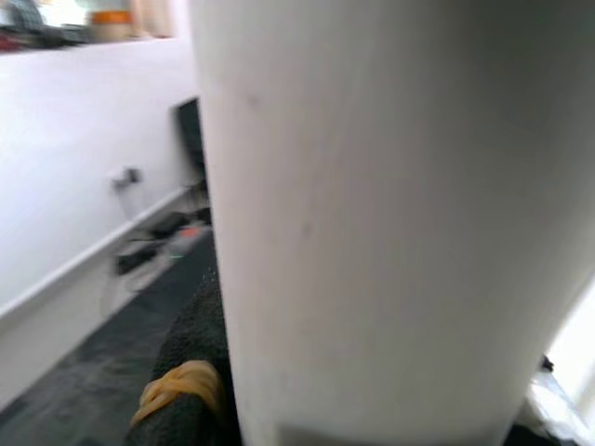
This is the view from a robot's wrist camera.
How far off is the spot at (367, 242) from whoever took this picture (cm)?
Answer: It's roughly 4.8 cm from the lens.
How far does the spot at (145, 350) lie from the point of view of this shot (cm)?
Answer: About 30.6 cm from the camera.
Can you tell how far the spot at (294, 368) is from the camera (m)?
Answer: The camera is 0.059 m from the spot at (294, 368).
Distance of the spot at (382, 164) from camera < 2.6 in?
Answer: Yes
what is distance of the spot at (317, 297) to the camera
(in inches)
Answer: The spot at (317, 297) sits about 2.1 in away.
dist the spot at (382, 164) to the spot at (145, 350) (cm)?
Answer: Straight line: 31.6 cm.
